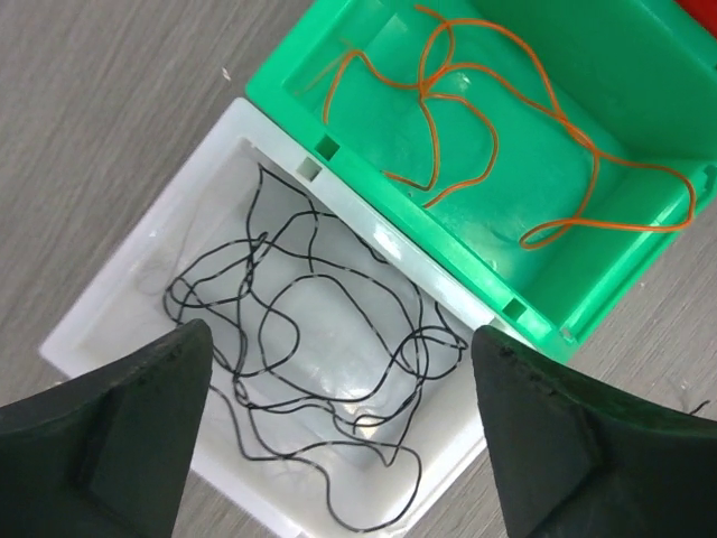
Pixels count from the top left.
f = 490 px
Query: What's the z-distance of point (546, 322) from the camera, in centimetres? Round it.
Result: Its depth is about 18 centimetres.
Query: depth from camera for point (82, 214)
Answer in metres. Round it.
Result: Point (82, 214) sits about 0.24 metres away.
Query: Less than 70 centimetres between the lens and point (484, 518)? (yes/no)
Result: yes
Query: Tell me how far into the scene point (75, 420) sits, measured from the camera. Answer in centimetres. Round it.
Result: It's roughly 7 centimetres from the lens.
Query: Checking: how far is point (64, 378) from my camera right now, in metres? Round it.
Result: Maybe 0.26 metres.
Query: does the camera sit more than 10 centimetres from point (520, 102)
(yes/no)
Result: yes
